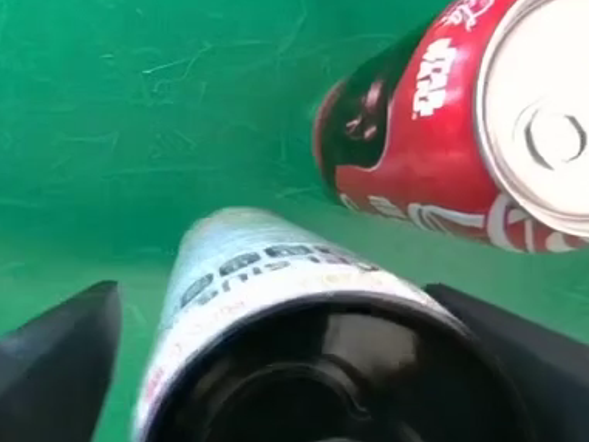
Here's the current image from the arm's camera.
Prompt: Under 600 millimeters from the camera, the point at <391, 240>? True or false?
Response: True

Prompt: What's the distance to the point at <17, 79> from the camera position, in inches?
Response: Roughly 7.5 inches.

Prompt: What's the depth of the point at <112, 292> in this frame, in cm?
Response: It's roughly 9.7 centimeters from the lens.

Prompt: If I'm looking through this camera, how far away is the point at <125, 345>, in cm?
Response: I'd say 20.8 centimeters.

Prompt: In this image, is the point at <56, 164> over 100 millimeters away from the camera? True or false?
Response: True

